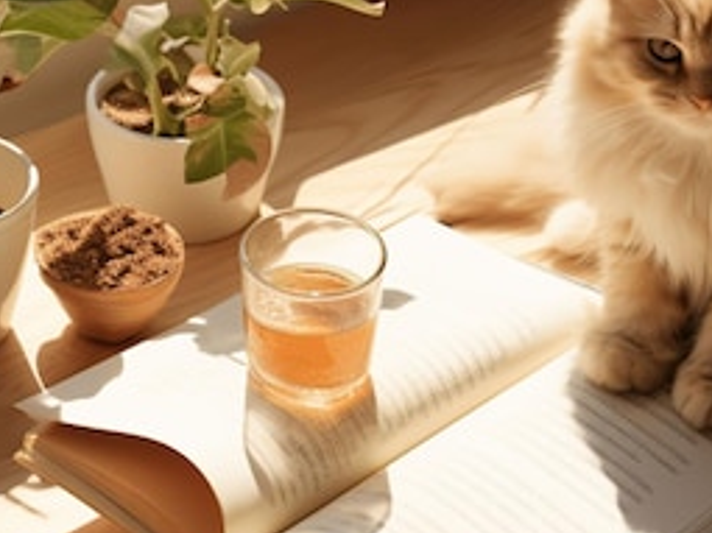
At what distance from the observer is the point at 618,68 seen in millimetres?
1272

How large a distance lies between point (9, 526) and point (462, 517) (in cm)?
25

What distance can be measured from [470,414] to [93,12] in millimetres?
323

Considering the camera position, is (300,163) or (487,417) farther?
(300,163)

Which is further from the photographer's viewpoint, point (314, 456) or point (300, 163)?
point (300, 163)

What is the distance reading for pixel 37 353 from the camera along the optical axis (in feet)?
4.29

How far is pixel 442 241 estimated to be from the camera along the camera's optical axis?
4.46 ft

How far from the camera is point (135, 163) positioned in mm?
1346

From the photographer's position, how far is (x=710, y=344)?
1247mm

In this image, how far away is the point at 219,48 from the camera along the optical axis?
1.38 m

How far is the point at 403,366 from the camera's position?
123cm

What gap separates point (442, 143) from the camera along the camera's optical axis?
4.87 feet

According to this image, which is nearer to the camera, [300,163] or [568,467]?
[568,467]

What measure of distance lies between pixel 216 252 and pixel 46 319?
0.41 ft

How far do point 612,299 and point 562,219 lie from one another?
0.38 ft

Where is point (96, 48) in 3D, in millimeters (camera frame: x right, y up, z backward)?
(-196, 164, -1589)

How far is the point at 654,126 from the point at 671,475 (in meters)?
0.22

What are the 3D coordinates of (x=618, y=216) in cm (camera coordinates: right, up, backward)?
(16, 3, -130)

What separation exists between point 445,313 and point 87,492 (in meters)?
0.26

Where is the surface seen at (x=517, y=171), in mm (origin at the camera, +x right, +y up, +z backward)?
(109, 64, -1420)

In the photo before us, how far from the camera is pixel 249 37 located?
161 cm
